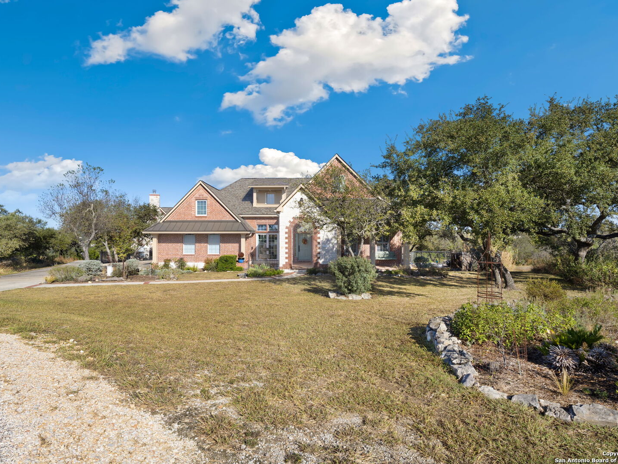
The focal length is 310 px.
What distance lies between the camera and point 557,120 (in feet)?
47.5

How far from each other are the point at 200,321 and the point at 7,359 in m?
4.23

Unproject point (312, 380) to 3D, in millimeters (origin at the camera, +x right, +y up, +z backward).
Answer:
(52, -2417, -5100)

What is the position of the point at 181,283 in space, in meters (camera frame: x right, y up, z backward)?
(-7.02, -2.84, -16.96)

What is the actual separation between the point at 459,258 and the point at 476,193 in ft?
47.5

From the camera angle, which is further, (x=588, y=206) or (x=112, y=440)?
(x=588, y=206)

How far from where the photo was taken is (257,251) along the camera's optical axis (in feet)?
82.4

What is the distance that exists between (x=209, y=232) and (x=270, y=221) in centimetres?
495

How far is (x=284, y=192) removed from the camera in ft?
85.1

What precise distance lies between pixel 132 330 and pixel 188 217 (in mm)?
18334

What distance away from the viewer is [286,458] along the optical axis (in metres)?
3.24

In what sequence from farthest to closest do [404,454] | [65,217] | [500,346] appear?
[65,217] → [500,346] → [404,454]

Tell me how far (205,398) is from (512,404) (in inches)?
166

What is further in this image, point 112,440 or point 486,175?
point 486,175

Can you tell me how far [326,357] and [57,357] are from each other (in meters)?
4.96

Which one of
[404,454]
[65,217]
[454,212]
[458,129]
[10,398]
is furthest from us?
[65,217]

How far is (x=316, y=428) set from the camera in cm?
378

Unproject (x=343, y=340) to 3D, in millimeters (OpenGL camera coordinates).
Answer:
(774, -2497, -7227)

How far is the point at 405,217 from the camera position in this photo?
11434 millimetres

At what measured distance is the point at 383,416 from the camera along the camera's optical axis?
4.06m

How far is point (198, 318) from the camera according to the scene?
30.3ft

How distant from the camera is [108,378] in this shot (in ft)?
15.9
